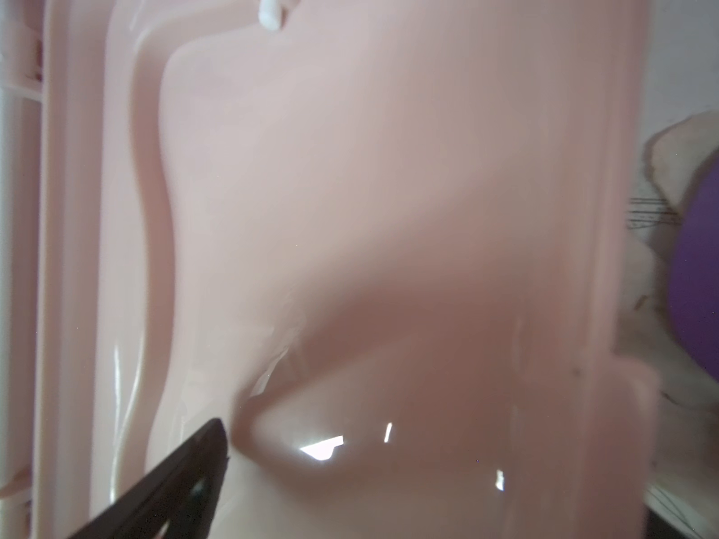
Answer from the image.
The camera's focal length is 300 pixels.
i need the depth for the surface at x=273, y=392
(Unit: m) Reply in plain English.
Along the camera's viewing axis, the surface at x=273, y=392 is 0.107 meters out.
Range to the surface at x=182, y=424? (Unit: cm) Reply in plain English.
The surface at x=182, y=424 appears at a camera distance of 11.4 centimeters.
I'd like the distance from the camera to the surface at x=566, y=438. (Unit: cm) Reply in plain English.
The surface at x=566, y=438 appears at a camera distance of 9.0 centimeters.
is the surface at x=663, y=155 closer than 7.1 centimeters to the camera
No
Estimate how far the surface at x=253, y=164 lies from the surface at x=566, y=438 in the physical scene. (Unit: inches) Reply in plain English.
The surface at x=253, y=164 lies at a distance from the surface at x=566, y=438 of about 5.0 inches.
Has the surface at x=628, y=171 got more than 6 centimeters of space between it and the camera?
Yes
